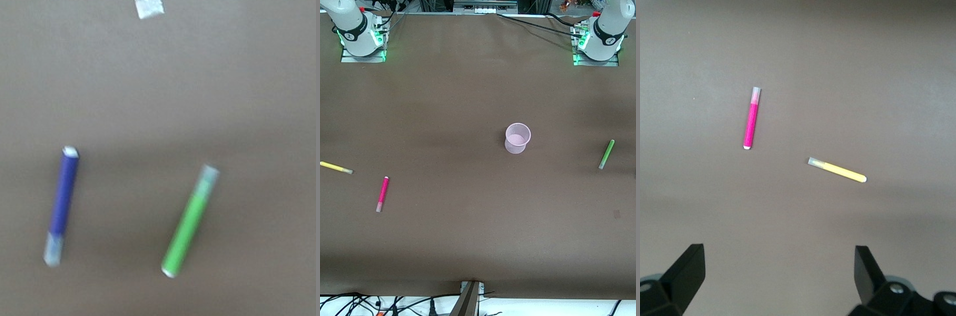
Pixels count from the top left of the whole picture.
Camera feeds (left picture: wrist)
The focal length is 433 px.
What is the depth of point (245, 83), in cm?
43.7
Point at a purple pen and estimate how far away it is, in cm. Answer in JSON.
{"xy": [60, 205], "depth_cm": 46.2}
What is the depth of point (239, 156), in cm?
45.8
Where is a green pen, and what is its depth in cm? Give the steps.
Position in the image: (189, 220)
Edges: (167, 275), (213, 168)
Size in pixels = sqrt((213 - 167)**2 + (275 - 168)**2) = 116 px
Physical size ~ 13.1 cm
Distance = focal length * physical size / size in pixels = 433 * 13.1 / 116 = 48.9 cm
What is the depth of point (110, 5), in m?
0.412
